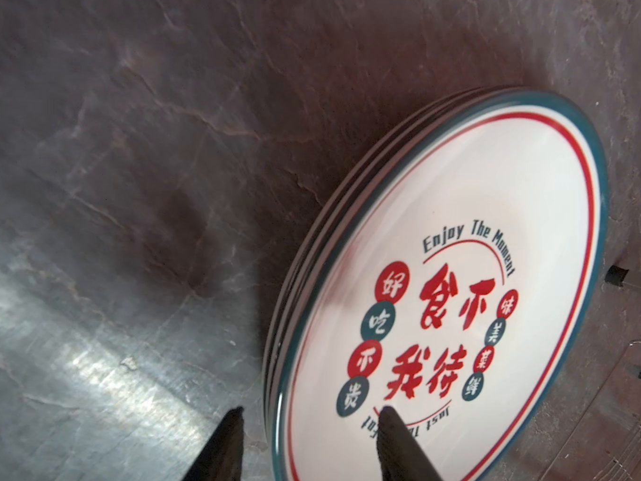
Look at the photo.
The spot at pixel (314, 392) vs the spot at pixel (505, 194), which is nearer the lens? Return JSON.
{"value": "spot at pixel (314, 392)"}
How far into the scene is the spot at pixel (244, 207), counting from the camera in mm? No need to be exact. Return JSON.
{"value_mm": 110}
From the camera, how far is the spot at pixel (485, 321) in mm? No need to be exact. Return JSON.
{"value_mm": 174}
Please verify whether the lens is less than 45 mm from the spot at pixel (90, 244). Return JSON.
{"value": false}
Distance of the spot at pixel (505, 194) relative to the spot at pixel (206, 111) in mm? No need to be exact. Return JSON.
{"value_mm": 125}
Find the depth of the spot at pixel (206, 111). Measure in mm. No need to be exact. Return JSON.
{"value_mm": 96}
